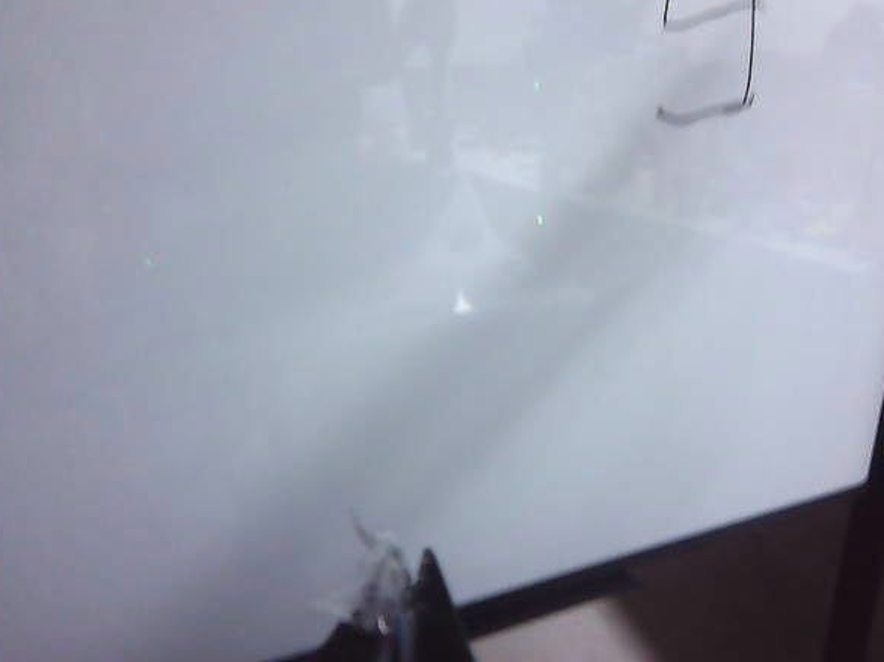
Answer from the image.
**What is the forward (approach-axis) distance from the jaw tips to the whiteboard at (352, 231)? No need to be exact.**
Approx. 0.33 metres.

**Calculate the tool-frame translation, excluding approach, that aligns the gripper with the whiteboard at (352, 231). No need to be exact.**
Left: 0.07 metres, then down: 0.09 metres.

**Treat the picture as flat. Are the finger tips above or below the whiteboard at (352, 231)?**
Below.

